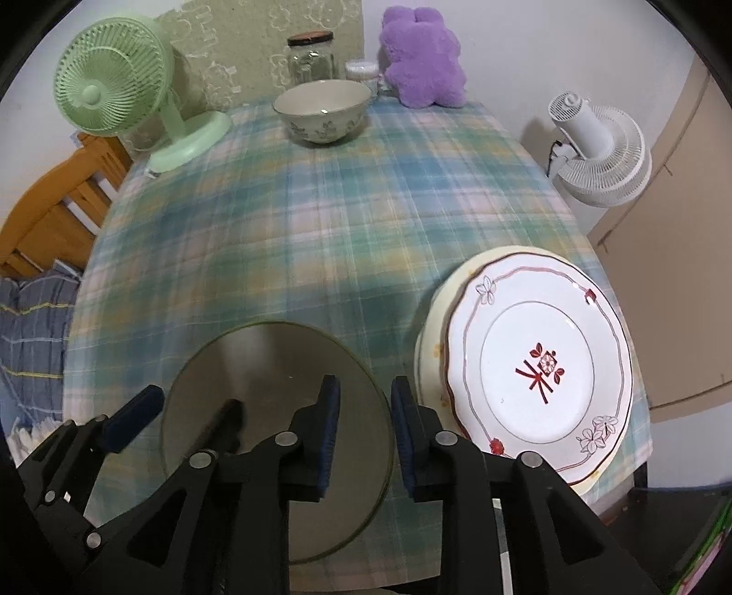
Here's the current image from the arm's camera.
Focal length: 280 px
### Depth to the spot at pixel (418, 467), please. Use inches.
It's roughly 2.8 inches from the lens.

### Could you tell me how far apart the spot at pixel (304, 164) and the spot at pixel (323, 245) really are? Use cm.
My estimate is 13.9 centimetres.

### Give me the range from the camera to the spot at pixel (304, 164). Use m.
Its depth is about 0.315 metres.

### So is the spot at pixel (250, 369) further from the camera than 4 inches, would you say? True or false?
true

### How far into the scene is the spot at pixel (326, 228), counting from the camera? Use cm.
27.1 centimetres from the camera.

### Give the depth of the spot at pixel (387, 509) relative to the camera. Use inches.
Maybe 6.8 inches.

